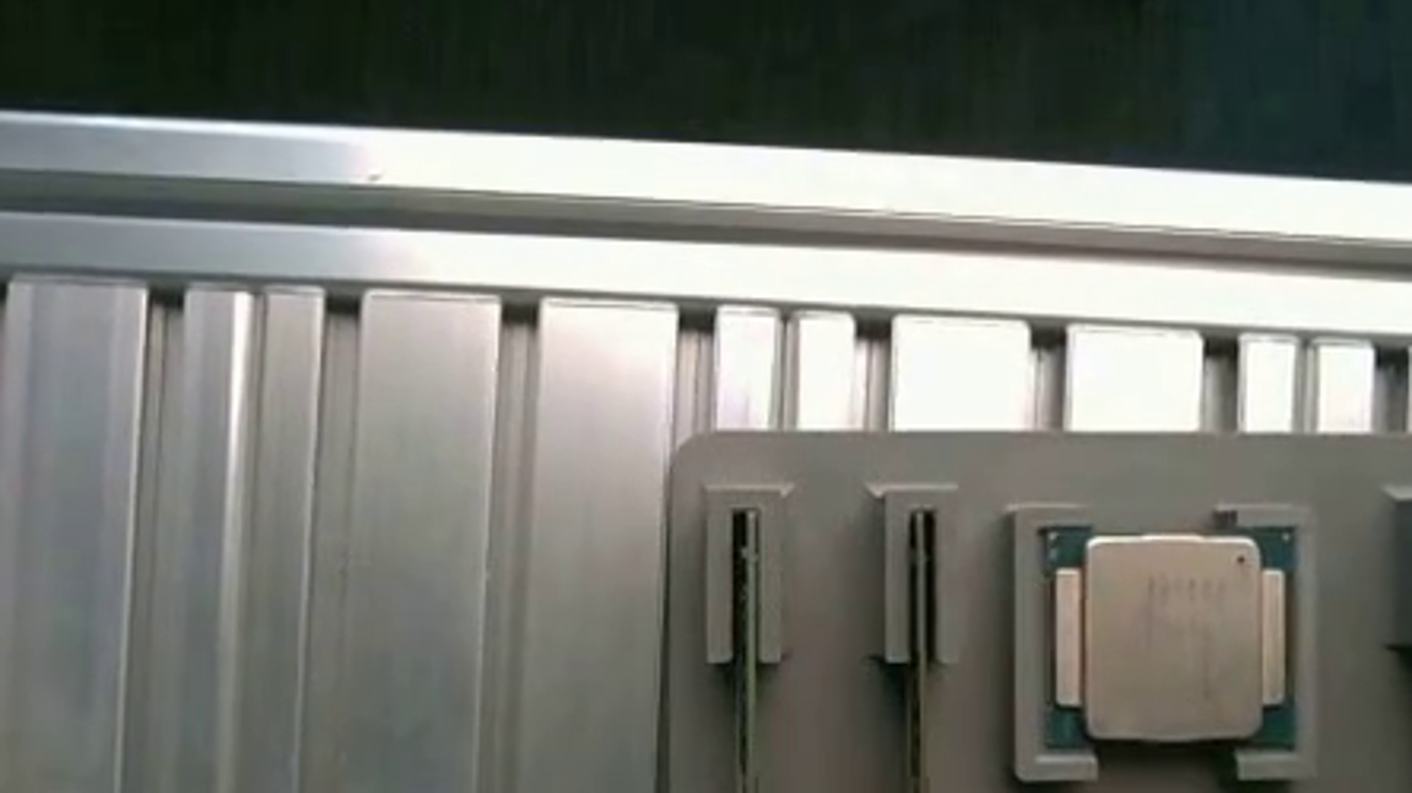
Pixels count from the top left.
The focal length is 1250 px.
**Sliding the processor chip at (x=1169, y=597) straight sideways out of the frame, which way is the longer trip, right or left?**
left

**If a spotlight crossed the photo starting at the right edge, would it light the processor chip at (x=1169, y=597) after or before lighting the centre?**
before

